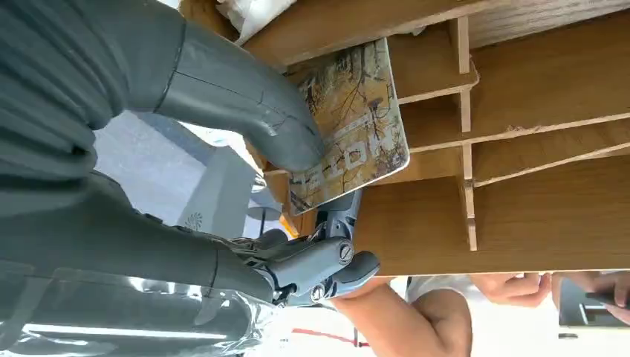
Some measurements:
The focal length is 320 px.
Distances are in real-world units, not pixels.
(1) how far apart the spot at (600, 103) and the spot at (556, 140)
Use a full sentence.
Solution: The distance separating the spot at (600, 103) and the spot at (556, 140) is roughly 2.4 centimetres.
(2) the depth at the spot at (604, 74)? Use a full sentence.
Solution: Relative to the camera, the spot at (604, 74) sits at a depth of 14.3 centimetres.
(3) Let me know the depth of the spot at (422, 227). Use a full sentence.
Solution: The camera is separated from the spot at (422, 227) by 22.0 centimetres.
